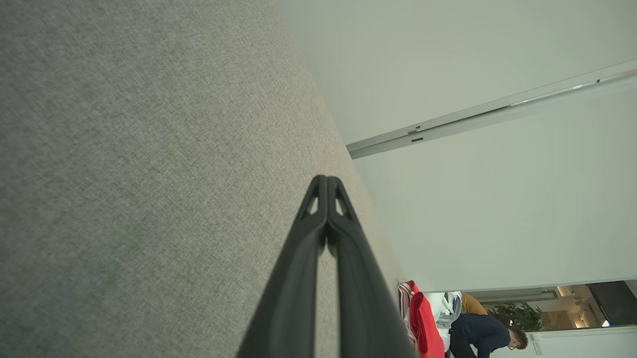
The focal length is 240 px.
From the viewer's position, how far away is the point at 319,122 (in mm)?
349

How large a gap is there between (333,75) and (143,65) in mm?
572

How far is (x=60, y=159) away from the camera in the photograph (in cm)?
9.8

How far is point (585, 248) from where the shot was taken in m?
0.85

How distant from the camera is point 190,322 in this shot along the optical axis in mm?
134

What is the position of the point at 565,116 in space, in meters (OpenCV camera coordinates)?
(0.648, -0.157, 0.610)

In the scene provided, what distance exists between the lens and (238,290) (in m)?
0.16

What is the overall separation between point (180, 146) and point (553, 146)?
0.91m

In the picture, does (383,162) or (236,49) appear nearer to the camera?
(236,49)

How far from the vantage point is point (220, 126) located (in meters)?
0.17

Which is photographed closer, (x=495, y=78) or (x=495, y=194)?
(x=495, y=78)

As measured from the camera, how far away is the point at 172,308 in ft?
0.42

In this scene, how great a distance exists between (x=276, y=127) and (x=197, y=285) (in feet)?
0.49

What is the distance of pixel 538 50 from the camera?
516 mm

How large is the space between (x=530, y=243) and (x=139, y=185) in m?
1.22

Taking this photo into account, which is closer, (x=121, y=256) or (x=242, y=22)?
(x=121, y=256)

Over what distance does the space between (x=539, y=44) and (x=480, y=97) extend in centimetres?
15.4

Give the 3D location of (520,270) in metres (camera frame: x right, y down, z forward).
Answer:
(0.856, 0.395, 1.001)

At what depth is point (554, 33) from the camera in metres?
0.49

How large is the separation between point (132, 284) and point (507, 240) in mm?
1163

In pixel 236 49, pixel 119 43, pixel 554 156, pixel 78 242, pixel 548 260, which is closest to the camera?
pixel 78 242

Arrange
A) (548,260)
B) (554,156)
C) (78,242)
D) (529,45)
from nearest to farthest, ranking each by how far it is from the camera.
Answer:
(78,242)
(529,45)
(554,156)
(548,260)

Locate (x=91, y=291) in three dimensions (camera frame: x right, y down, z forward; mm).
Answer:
(-95, 49, 101)
